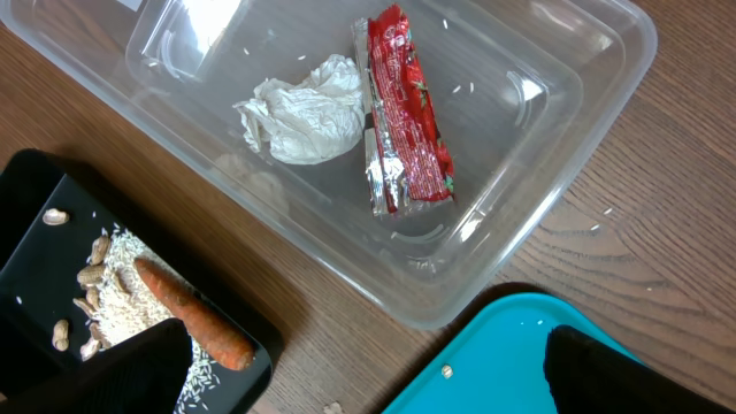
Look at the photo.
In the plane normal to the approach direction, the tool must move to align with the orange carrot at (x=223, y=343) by 4.4 inches to the left and 5.9 inches down.
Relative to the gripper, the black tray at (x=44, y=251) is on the left.
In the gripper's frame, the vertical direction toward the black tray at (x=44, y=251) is down.
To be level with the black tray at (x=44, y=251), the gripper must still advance 8.3 inches.
